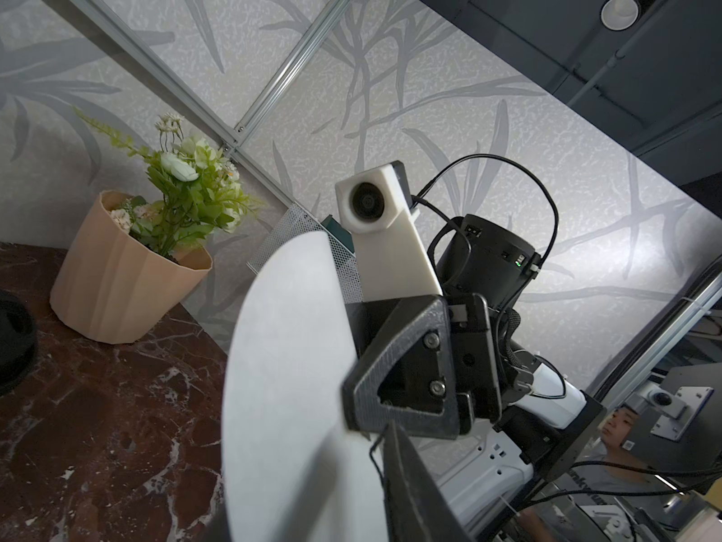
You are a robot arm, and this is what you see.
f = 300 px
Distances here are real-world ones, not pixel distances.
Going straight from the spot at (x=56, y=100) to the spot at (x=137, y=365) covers 42.1 centimetres.
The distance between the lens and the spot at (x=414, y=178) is 77.8 centimetres.
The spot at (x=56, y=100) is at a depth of 43.7 centimetres.
